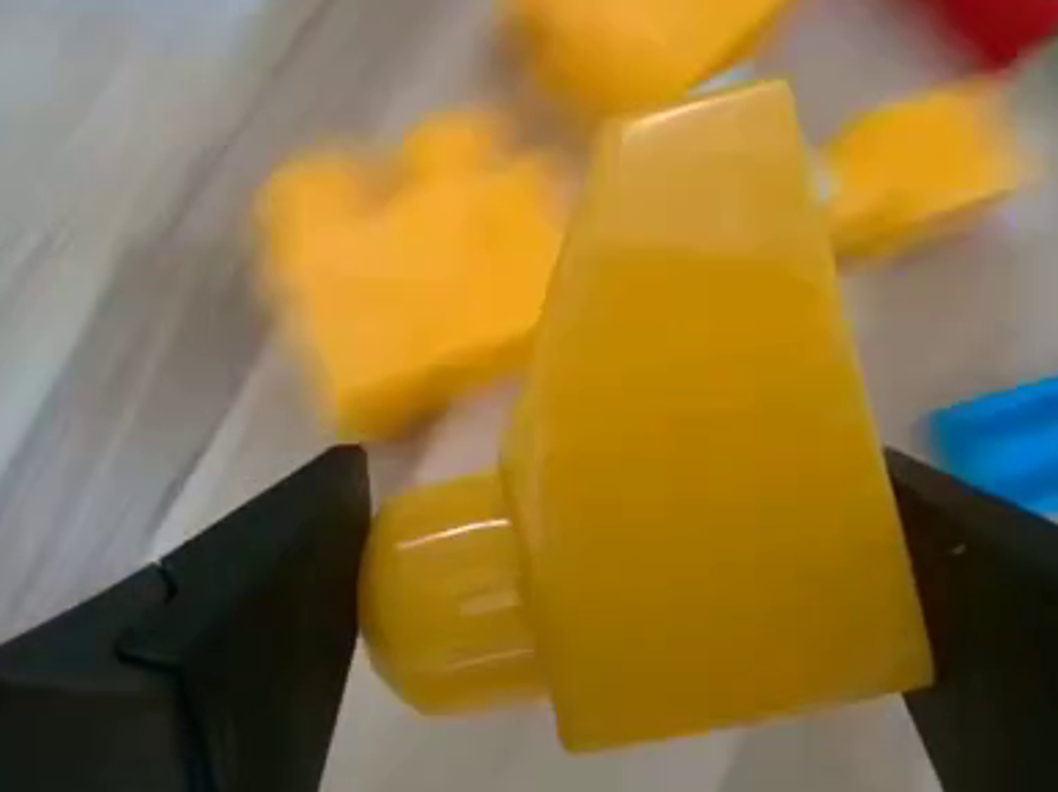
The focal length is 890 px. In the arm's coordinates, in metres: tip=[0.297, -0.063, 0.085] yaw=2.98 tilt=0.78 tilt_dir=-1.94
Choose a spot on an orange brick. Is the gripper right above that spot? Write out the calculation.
Orange brick: pixel (700, 431)
Where the gripper would land: (622, 494)
Error right in the image ≈ 0.000 m
Error up in the image ≈ 0.000 m
Image right, in the arm's axes = (cos(yaw), sin(yaw)) = (cos(2.98), sin(2.98)) = (-0.987, 0.161)
Image up, in the arm's axes = (-sin(yaw), cos(yaw)) = (-0.161, -0.987)
Move = error right × image right + error up × image up = 0.000 × (-0.987, 0.161) + 0.000 × (-0.161, -0.987) = (0.000, 0.000) m
Target = tip + move = (0.297, -0.063) + (0.000, 0.000) = (0.297, -0.063) m
Length of the move = √(0.000² + 0.000²) = 0.000 m
Lined up (within 0.02 m)? 0.000 < 0.02, so yes
